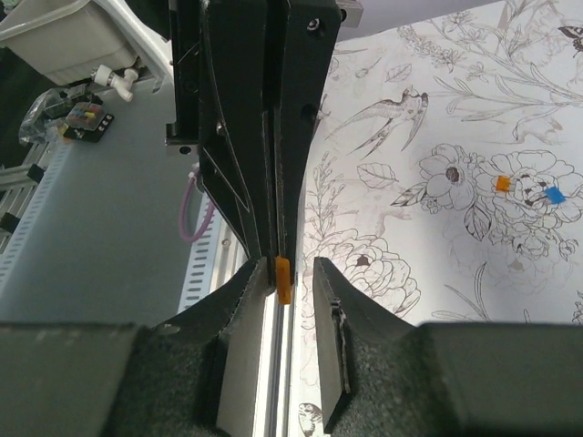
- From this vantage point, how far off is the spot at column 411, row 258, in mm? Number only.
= 394
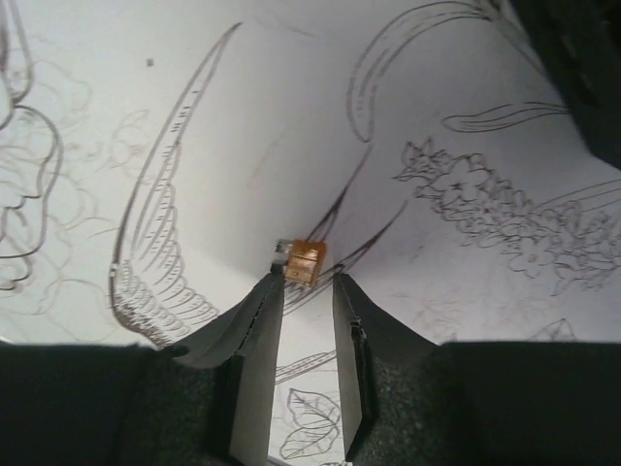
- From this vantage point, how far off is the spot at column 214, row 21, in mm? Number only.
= 102
